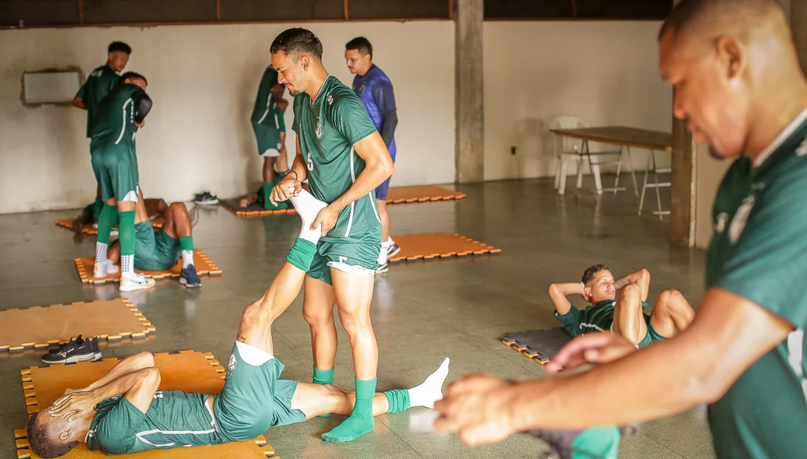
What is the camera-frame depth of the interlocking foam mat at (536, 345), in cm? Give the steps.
Opposite edges: (504, 344), (572, 337)
True size parallel to the image plane: about 38.6 cm
Apparent size = sqrt((572 - 504)^2 + (344 - 337)^2) = 68 px
Focal length: about 880 px
Depth = focal length * true size / apparent size = 880 * 38.6 / 68 = 499.5 cm
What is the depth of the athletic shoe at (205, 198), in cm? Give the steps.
Opposite edges: (192, 199), (219, 199)
True size parallel to the image plane: about 32.1 cm
Apparent size = 219 - 192 = 27 px
Depth = focal length * true size / apparent size = 880 * 32.1 / 27 = 1046.2 cm
